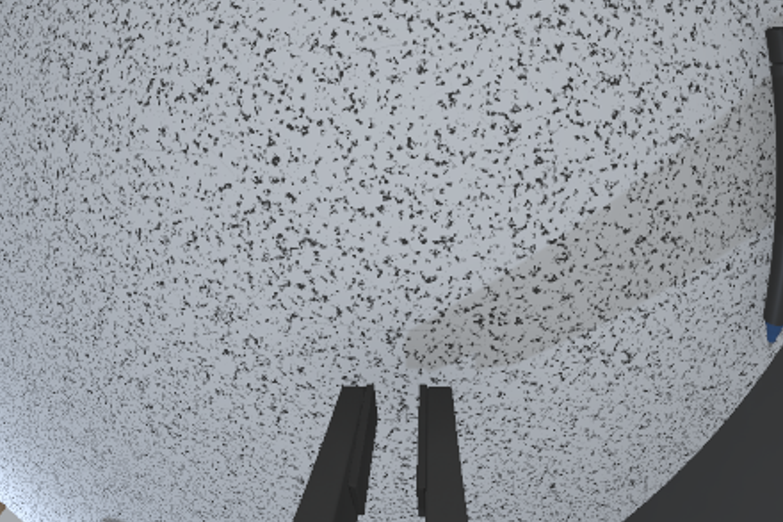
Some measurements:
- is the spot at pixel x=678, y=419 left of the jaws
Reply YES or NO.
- NO
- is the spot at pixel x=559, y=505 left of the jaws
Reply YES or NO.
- NO
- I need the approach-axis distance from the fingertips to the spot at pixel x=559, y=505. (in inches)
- 0.4 in
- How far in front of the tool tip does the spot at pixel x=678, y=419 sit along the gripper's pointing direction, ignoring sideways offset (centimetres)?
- 1.0 cm
